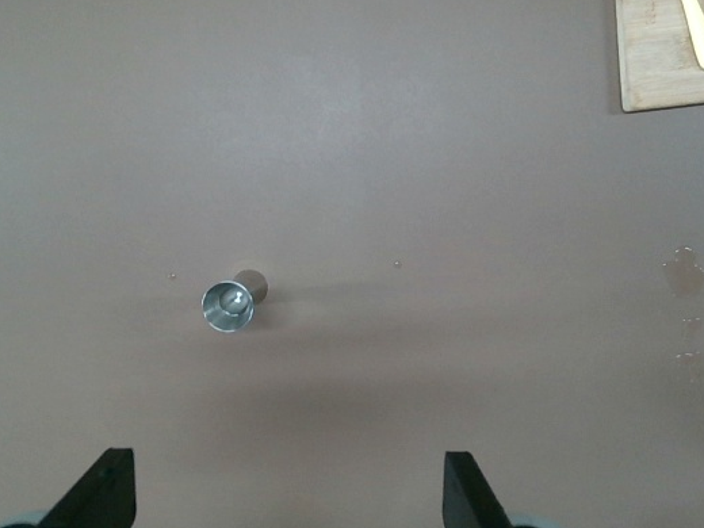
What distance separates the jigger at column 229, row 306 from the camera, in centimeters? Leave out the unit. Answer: 49.4
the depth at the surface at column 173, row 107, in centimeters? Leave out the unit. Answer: 56.1
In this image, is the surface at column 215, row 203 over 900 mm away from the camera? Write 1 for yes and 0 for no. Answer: 0
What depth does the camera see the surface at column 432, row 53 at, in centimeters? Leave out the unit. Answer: 56.3
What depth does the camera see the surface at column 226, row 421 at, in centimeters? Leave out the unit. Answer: 61.1
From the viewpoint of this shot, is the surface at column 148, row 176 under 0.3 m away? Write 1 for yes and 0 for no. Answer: 0
